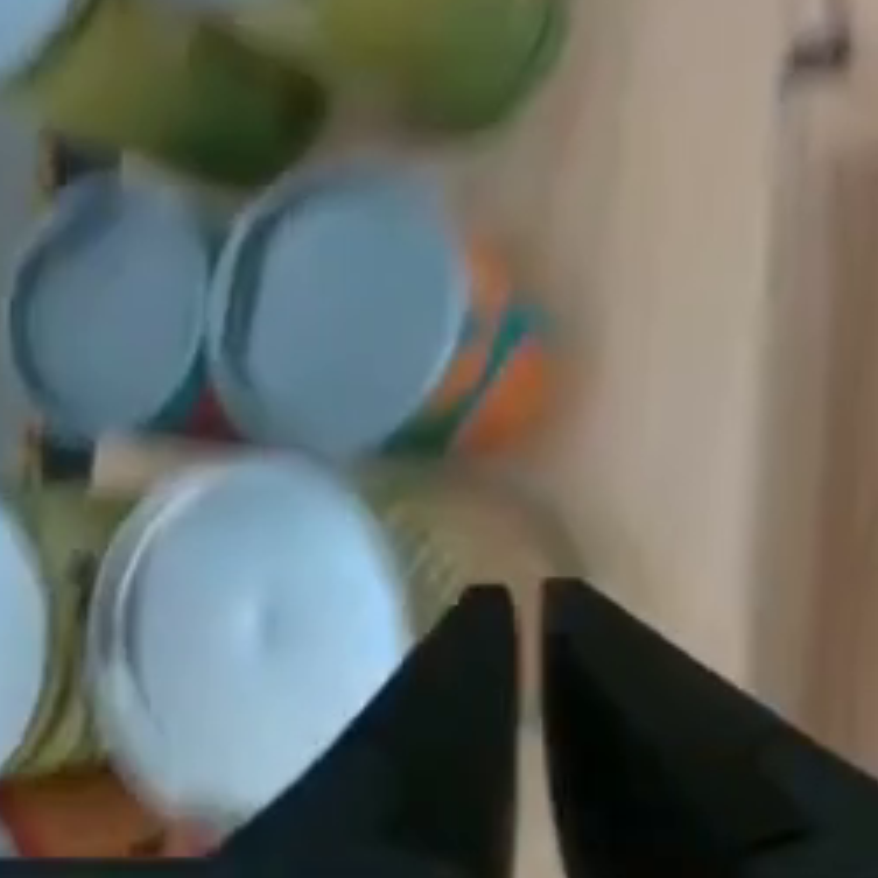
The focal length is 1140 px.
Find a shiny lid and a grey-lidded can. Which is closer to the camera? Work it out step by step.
Shiny lid: at (250, 599), depth: about 20.0 cm
Grey-lidded can: at (117, 260), depth: about 27.8 cm
Comparison: 20.0 < 27.8
Closer: shiny lid
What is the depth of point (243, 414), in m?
0.25
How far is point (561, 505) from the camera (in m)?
0.28
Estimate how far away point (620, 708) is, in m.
0.08
